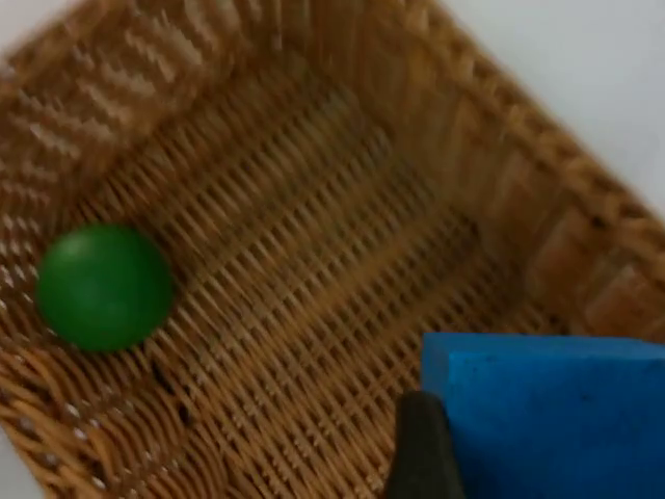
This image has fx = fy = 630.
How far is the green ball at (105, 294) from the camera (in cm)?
22.7
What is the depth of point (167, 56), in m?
0.239
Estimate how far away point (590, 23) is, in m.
0.274
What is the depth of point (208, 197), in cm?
25.0
